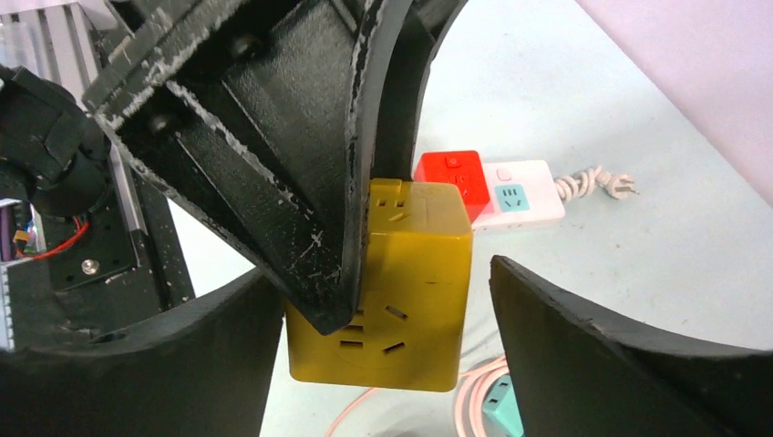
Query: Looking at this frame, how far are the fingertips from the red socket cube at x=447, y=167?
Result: Distance is 242 millimetres.
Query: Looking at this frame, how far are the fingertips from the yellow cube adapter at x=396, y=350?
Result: Distance is 34 millimetres.
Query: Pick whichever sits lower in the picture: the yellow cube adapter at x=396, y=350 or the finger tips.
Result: In the picture, the yellow cube adapter at x=396, y=350 appears lower than the finger tips.
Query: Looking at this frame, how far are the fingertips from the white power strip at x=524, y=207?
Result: Distance is 325 millimetres.
